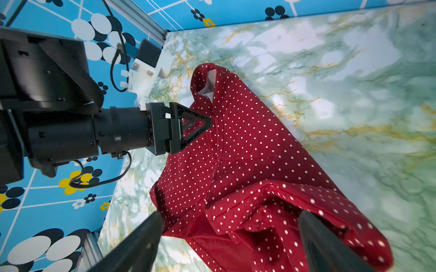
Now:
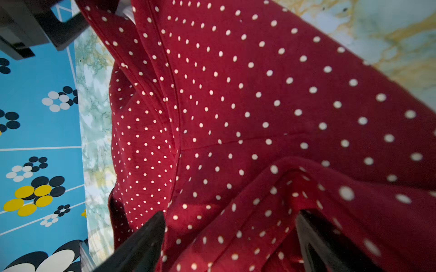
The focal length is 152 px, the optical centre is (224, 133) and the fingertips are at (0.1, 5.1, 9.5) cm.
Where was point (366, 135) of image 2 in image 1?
[292, 162]
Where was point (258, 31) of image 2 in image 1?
[263, 120]
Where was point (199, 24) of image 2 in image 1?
[241, 110]
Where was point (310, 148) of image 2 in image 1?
[275, 163]
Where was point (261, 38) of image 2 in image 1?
[264, 123]
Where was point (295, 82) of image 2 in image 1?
[273, 141]
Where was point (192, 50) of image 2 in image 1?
[236, 118]
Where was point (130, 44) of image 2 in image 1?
[206, 108]
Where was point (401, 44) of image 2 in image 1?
[309, 136]
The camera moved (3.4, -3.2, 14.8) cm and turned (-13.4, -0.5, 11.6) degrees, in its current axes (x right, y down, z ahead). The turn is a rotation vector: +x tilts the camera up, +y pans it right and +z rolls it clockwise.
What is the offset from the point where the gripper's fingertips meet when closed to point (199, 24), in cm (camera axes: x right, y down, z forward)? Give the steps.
Same point in image 1: (241, 110)
Lens distortion: small, but non-square pixels can throw off triangulation
Estimated depth ≈ 13.3 cm
Right of the camera ≈ -2.3 cm
Down from the camera ≈ -8.9 cm
From the fingertips = (right, down, depth) - fingertips = (-2.3, -8.9, 13.3) - (0.1, 5.1, 9.5) = (-2.4, -14.0, 3.8) cm
Would closing now pinch that exact spot? no
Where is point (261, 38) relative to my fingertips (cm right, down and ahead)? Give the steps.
Same point in image 1: (264, 123)
Lens distortion: small, but non-square pixels can throw off triangulation
Estimated depth ≈ 10.9 cm
Right of the camera ≈ 2.6 cm
Down from the camera ≈ -6.4 cm
From the fingertips = (right, down, depth) - fingertips = (2.6, -6.4, 10.9) - (0.1, 5.1, 9.5) = (2.5, -11.5, 1.4) cm
Would closing now pinch that exact spot? no
